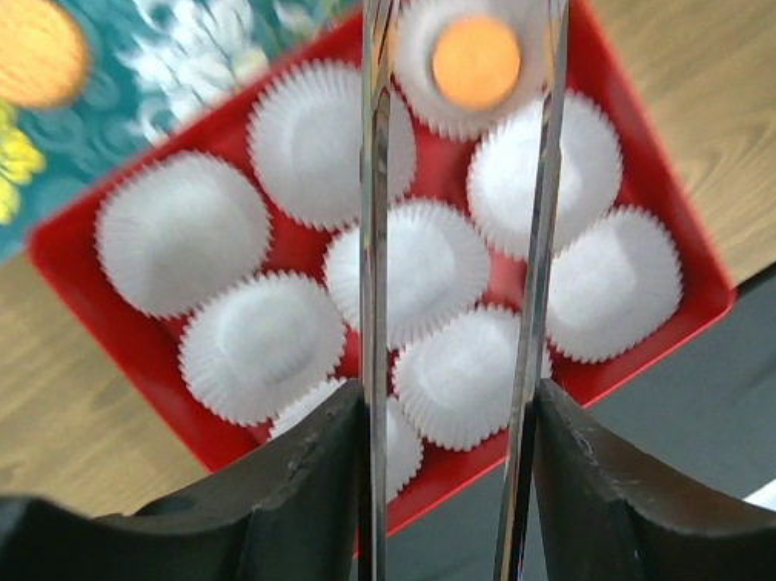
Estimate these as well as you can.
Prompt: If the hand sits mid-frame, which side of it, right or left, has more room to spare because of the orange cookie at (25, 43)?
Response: Right.

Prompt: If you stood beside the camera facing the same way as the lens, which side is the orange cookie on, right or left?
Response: Left.

